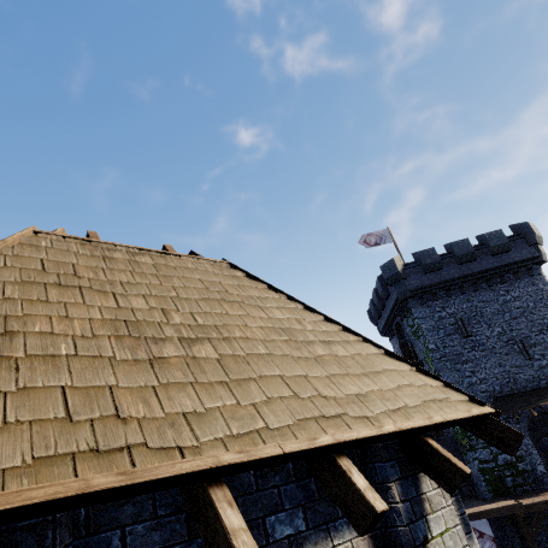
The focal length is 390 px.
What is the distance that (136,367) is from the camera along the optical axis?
3045mm

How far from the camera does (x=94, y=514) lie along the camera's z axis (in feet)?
7.53

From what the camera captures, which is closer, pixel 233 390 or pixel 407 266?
pixel 233 390

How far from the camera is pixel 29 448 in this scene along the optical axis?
78.6 inches

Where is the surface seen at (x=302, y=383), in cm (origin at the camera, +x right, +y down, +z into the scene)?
(28, 112, 386)

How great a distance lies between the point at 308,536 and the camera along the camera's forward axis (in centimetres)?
315

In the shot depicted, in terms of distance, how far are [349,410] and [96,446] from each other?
2356mm

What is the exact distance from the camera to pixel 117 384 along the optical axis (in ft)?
9.12

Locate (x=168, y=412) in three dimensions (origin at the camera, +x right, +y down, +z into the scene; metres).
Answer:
(-0.79, 1.03, 2.72)

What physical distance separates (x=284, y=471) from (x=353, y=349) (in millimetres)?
2157

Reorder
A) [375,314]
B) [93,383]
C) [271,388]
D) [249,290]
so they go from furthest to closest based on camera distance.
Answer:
[375,314] > [249,290] > [271,388] > [93,383]

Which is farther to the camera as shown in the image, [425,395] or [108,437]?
[425,395]

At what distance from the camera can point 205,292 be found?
16.4 feet

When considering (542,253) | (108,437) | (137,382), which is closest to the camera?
(108,437)

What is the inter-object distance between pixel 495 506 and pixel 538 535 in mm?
3619

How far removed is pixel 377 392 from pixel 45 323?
11.3 feet

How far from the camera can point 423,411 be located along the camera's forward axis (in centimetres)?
435

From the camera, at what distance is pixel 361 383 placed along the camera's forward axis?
4364 millimetres

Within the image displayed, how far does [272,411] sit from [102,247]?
333 cm

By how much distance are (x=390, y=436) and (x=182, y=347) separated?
7.05ft

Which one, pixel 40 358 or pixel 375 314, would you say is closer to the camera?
pixel 40 358

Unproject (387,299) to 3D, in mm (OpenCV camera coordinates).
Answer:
(9451, 2346, 33471)

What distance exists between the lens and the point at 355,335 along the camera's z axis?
5.67m
